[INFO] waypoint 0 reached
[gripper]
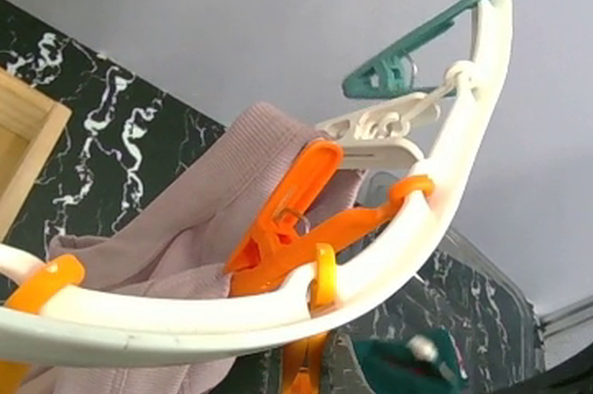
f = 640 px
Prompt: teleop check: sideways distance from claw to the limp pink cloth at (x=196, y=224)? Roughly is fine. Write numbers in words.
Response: Left by two inches

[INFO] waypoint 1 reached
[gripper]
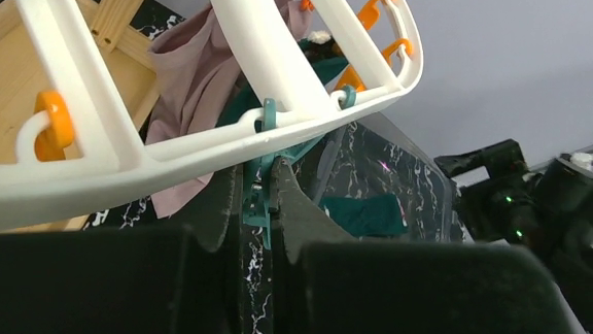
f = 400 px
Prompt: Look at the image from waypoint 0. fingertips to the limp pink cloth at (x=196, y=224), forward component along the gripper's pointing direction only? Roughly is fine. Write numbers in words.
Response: Five inches

